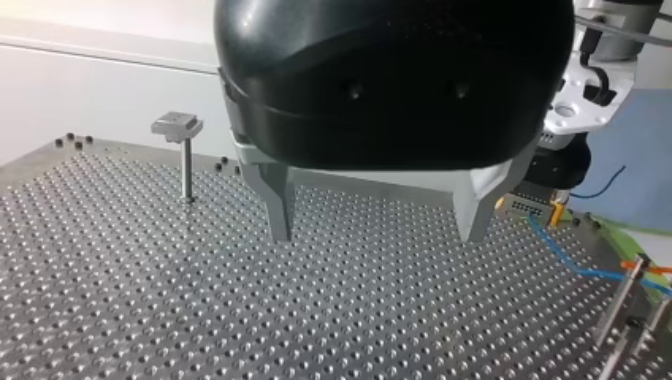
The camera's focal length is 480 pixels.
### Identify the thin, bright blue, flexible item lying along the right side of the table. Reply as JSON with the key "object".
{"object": "blue cable or tube"}

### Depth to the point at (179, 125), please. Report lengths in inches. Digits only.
20.4

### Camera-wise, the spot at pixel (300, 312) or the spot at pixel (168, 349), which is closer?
spot at pixel (168, 349)

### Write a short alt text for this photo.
Robot gripper above a perforated metal table

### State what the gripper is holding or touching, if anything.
The gripper's jaws are open and it isn't holding anything.

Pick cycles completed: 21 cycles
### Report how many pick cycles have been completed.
21 pick cycles have been completed.

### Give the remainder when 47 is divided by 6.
5

